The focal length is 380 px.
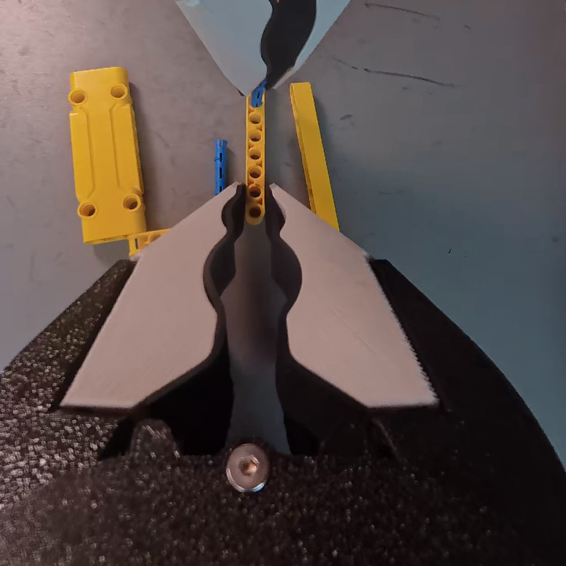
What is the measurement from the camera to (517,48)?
0.177 metres

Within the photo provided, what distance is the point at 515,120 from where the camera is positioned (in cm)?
17.3

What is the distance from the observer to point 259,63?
10.8cm

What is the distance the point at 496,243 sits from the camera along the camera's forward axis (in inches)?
6.55

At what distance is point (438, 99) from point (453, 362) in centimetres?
14.2

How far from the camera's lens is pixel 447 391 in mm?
72

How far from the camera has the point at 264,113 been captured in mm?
149

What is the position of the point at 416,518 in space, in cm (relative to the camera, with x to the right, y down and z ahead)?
(1.6, 2.8, 5.4)

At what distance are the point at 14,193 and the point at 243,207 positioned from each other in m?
0.092

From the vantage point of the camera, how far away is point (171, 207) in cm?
14.8

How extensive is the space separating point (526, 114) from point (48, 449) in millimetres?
216

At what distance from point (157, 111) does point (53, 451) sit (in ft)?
0.447

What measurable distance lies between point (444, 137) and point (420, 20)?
0.063 metres

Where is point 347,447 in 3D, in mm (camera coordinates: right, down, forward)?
(9, 24, 63)

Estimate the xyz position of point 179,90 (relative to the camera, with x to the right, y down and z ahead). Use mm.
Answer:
(-46, -86, 152)

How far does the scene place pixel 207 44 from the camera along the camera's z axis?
0.096 m

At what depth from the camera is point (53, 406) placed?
0.065m
